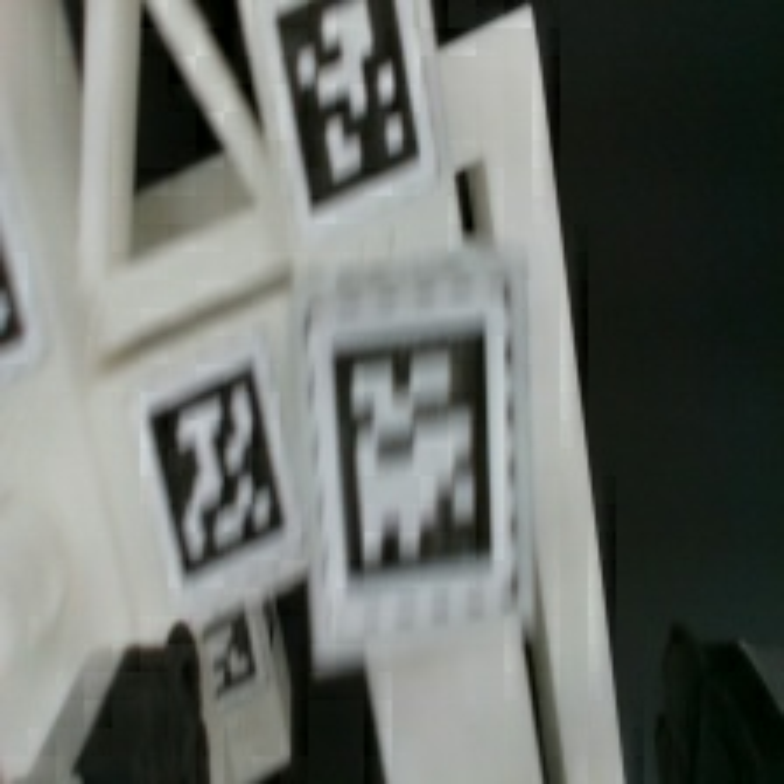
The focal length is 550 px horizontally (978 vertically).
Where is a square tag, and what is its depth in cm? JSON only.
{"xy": [414, 400], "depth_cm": 8.0}
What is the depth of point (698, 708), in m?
0.075
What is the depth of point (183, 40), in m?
0.119
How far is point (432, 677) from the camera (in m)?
0.117
